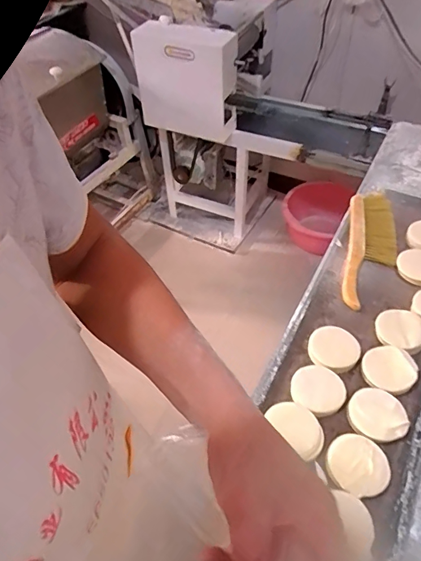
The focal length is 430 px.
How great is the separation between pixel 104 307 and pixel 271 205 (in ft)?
6.798

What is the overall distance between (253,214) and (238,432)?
2058 mm

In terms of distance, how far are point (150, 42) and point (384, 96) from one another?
91.4 centimetres

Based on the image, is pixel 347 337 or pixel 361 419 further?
pixel 347 337

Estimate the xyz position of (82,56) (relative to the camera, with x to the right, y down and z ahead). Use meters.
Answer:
(-0.520, -0.911, 1.739)

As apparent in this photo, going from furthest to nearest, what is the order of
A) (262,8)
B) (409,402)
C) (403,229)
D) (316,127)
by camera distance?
(316,127), (262,8), (403,229), (409,402)

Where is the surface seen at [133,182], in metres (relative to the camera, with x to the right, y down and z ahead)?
(-0.425, -0.543, 2.357)

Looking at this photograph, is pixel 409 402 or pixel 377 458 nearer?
pixel 377 458

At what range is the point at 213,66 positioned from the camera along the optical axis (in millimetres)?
1462

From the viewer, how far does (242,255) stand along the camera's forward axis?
2.119 metres

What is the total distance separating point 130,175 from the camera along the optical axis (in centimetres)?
237.9

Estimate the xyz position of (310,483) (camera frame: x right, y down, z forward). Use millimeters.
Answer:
(69, 141, 297)

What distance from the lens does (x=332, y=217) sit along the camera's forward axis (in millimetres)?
2192

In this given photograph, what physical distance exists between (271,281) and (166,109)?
0.854 m

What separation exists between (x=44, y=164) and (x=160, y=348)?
0.595 feet

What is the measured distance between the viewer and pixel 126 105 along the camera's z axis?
193.7 cm

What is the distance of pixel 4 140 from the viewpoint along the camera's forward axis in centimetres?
27.2

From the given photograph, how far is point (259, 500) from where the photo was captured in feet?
0.952

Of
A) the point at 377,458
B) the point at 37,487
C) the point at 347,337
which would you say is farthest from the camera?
the point at 347,337

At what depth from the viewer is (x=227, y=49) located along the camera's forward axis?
1.433 metres

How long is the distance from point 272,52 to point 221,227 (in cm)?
80.4

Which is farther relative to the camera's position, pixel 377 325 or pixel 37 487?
pixel 377 325

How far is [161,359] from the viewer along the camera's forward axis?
38.3cm
